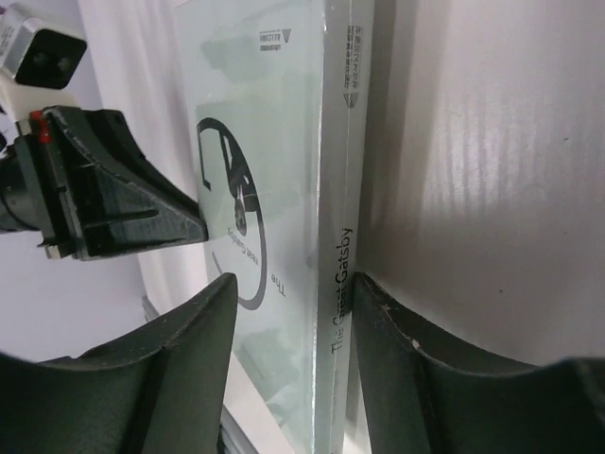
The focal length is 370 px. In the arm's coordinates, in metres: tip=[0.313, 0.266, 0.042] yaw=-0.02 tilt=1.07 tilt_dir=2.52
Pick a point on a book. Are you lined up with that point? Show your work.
Book: at (276, 70)
Spot straight below the gripper: (294, 279)
Offset right in the image ≈ -0.010 m
Offset up in the image ≈ 0.078 m
Image right, in the arm's axes = (cos(yaw), sin(yaw)) = (cos(-0.02), sin(-0.02)) = (1.000, -0.020)
Image up, in the arm's axes = (-sin(yaw), cos(yaw)) = (0.020, 1.000)
Move = offset right × image right + offset up × image up = -0.010 × (1.000, -0.020) + 0.078 × (0.020, 1.000) = (-0.008, 0.078) m
New position = tip + move = (0.313, 0.266) + (-0.008, 0.078) = (0.305, 0.344) m
Distance to move = √((-0.008)² + 0.078²) = 0.078 m
Lined up (within 0.02 m)? 0.078 ≥ 0.02, so no
